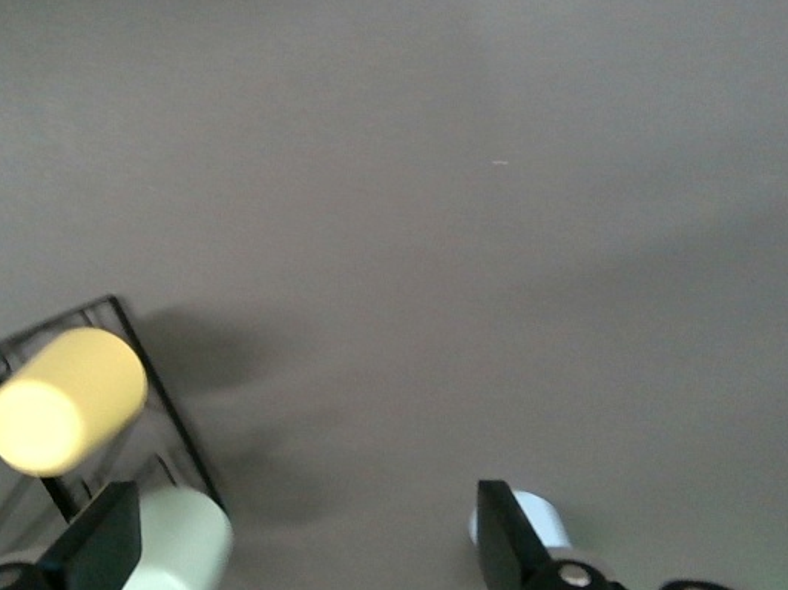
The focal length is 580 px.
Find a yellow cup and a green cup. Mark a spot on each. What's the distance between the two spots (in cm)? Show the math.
Yellow cup: pixel (64, 400), depth ≈ 32.6 cm
Green cup: pixel (175, 569), depth ≈ 36.3 cm
Gap across the image ≈ 12.6 cm
Depth gap = 36.3 - 32.6 = 3.7 cm
Distance = sqrt(gap across the image^2 + depth gap^2) = sqrt(12.6^2 + 3.7^2) = 13.1 cm
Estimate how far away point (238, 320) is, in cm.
47.5
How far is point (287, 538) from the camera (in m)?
0.534
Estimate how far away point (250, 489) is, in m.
0.519
